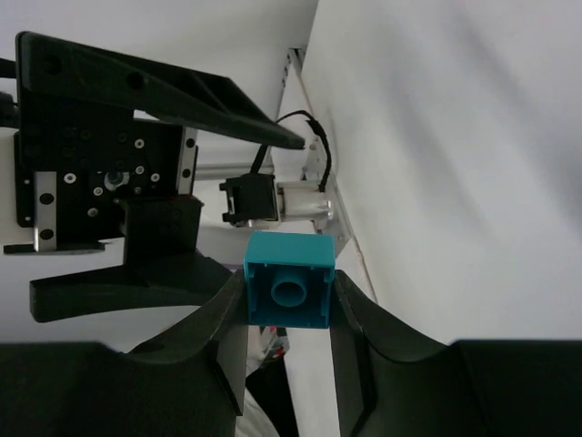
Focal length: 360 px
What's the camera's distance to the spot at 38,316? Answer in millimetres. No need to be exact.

184 millimeters.

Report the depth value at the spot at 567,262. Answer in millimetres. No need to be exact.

223 millimeters.

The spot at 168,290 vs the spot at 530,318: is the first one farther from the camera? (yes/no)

No.

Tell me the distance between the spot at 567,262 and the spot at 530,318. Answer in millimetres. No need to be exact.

51 millimeters.

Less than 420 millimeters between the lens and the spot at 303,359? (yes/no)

No.

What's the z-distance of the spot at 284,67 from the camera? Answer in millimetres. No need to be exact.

772 millimeters.

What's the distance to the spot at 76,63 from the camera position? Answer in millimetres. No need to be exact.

153 millimeters.

